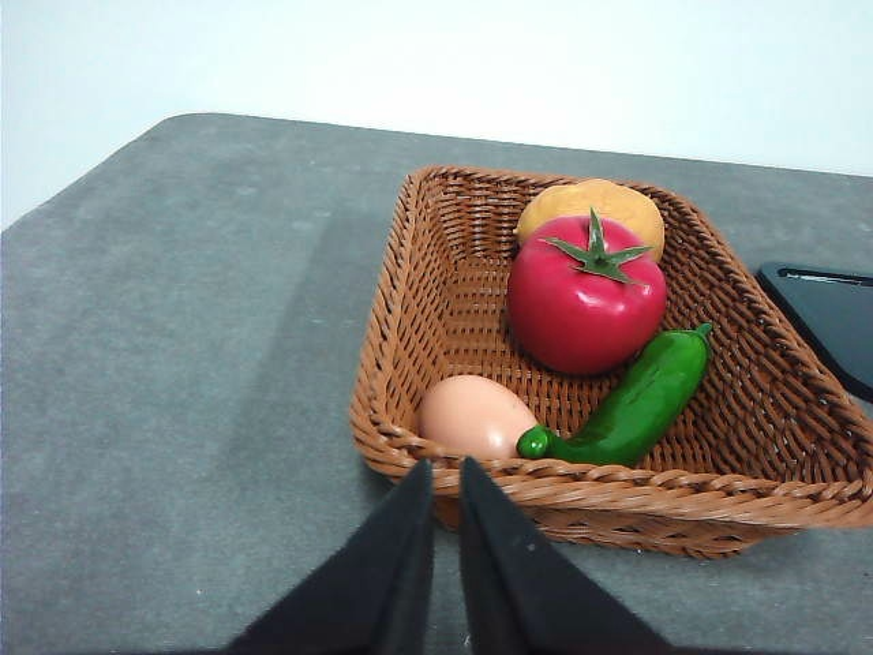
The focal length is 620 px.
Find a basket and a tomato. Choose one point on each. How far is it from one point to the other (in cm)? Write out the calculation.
Basket: pixel (765, 456), depth ≈ 26.6 cm
Tomato: pixel (587, 294), depth ≈ 29.3 cm
Offset across the image ≈ 10.0 cm
Depth offset = 29.3 - 26.6 = 2.7 cm
Total distance = sqrt(offset across the image^2 + depth offset^2) = sqrt(10.0^2 + 2.7^2) = 10.4 cm
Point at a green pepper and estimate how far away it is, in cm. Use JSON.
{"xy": [659, 382], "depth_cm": 28.9}
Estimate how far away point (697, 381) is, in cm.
30.3
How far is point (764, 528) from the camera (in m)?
0.224
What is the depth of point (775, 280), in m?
0.466
